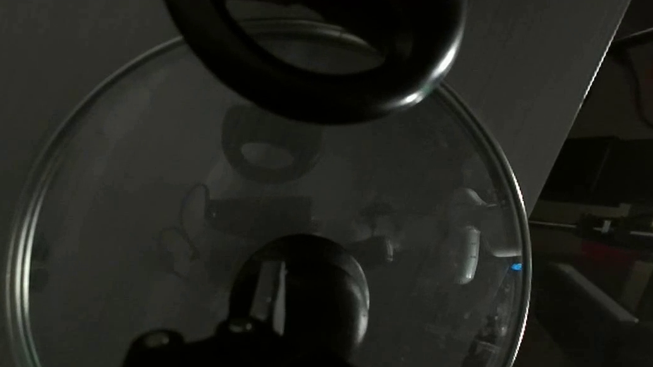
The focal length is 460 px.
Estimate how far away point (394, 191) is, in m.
0.24
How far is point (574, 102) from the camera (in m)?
0.25
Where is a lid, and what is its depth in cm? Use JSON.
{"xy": [182, 177], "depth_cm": 22.0}
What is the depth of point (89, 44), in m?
0.21
